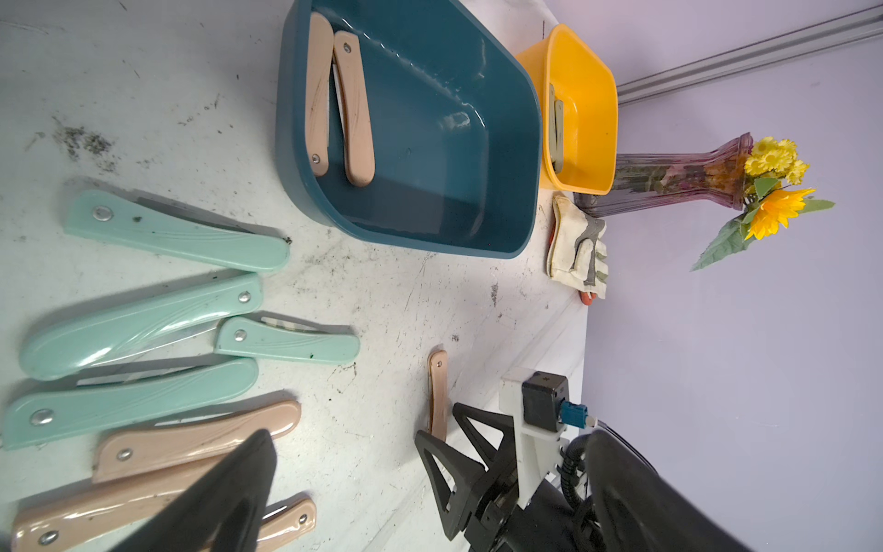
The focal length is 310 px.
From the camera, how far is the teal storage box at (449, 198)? 31.8 cm or so.
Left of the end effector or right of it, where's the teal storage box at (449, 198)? I'm going with right.
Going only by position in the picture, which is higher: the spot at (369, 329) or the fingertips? The spot at (369, 329) is higher in the picture.
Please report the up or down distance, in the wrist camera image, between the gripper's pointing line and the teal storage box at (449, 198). Jog 0.8 cm up.
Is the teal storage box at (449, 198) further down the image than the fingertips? No.
